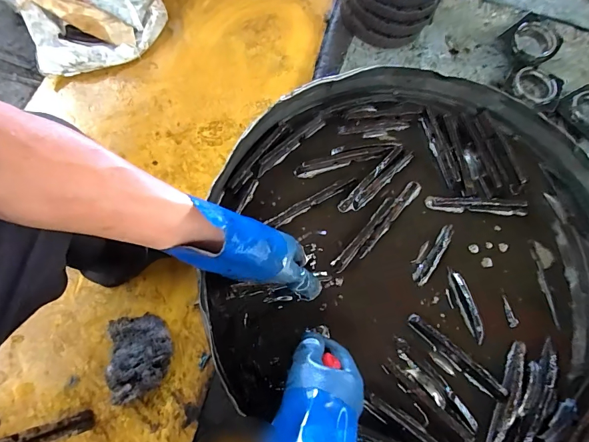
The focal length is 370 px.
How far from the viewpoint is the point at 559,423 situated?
0.456 meters

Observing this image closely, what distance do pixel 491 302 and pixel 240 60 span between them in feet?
3.097

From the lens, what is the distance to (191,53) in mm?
1110

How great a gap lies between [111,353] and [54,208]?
57.0cm

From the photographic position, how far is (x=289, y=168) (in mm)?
564

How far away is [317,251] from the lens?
0.515 meters

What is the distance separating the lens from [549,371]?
461 mm

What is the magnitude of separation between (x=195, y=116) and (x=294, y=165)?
0.550m

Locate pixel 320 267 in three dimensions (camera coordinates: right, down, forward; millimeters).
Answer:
(35, 63, 507)

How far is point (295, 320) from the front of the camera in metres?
0.480

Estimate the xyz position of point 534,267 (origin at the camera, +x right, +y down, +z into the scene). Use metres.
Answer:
(0.336, 0.064, 0.523)

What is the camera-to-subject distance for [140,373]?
2.402 feet

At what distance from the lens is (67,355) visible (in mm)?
775

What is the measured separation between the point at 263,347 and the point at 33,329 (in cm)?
60.5

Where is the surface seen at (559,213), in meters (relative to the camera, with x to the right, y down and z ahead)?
(0.399, -0.012, 0.561)

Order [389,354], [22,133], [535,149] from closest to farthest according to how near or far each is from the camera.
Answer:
[22,133], [389,354], [535,149]

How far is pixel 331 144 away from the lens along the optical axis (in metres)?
0.583

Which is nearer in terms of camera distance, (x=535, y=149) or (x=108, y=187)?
(x=108, y=187)

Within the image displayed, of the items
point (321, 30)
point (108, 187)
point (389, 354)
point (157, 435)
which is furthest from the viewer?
point (321, 30)

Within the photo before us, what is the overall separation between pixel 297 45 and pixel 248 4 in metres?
0.206

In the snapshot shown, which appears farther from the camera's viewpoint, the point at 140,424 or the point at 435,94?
the point at 140,424

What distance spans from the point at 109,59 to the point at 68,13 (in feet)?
0.457

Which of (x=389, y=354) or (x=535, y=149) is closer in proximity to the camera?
(x=389, y=354)
